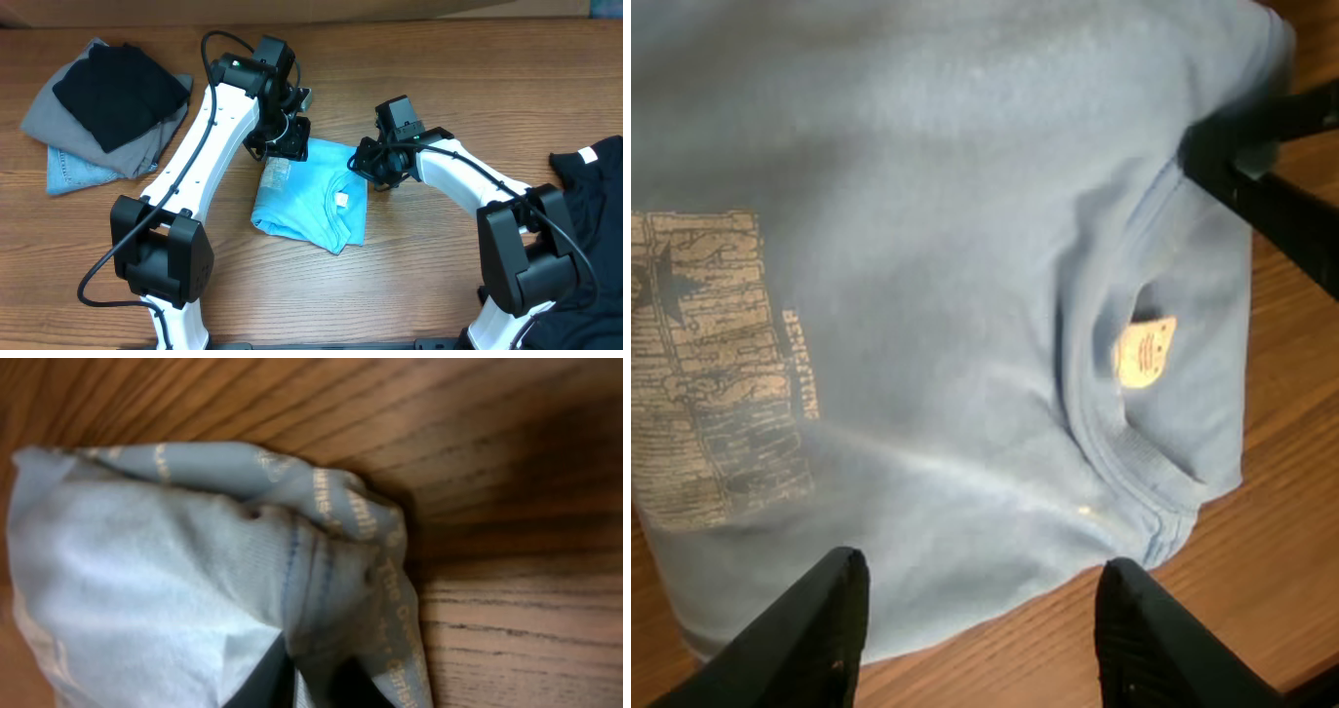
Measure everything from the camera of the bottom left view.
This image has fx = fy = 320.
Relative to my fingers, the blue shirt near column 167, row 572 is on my left.
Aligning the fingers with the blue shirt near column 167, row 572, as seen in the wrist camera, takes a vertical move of 1.2 cm up.
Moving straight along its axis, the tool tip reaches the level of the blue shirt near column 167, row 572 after 2.3 cm.
